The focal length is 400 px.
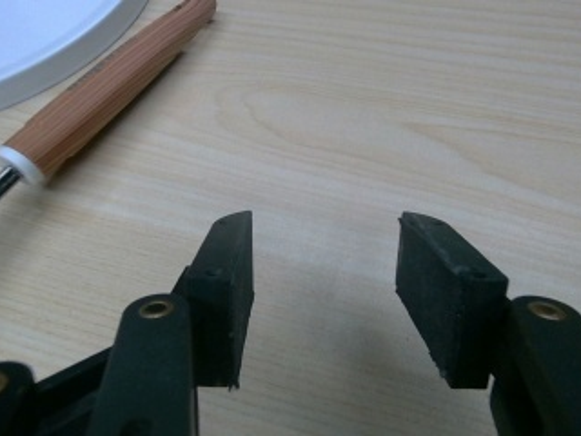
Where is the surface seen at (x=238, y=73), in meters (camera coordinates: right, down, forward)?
(-0.024, -0.067, 0.183)

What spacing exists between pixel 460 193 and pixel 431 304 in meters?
0.077

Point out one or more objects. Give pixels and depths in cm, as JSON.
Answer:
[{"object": "whisk", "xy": [102, 86], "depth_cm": 15.7}]

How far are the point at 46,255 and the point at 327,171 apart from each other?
0.355 feet

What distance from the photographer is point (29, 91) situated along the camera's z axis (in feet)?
0.582

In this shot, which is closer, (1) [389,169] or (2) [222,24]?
(1) [389,169]

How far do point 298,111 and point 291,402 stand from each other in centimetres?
11.3

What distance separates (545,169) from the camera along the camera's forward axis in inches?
5.75

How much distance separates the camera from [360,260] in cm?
13.3

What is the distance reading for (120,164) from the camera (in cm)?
16.0

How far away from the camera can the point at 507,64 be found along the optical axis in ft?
0.573

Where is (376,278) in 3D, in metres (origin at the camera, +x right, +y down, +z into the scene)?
(0.028, 0.020, 0.130)

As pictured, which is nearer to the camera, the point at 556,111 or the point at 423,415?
the point at 423,415

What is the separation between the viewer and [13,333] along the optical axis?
0.128m

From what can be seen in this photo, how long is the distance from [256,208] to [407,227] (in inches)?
2.72

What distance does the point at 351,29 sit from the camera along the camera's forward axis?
0.631 ft

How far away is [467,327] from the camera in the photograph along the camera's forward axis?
70 millimetres

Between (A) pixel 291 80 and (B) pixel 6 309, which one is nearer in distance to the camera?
(B) pixel 6 309
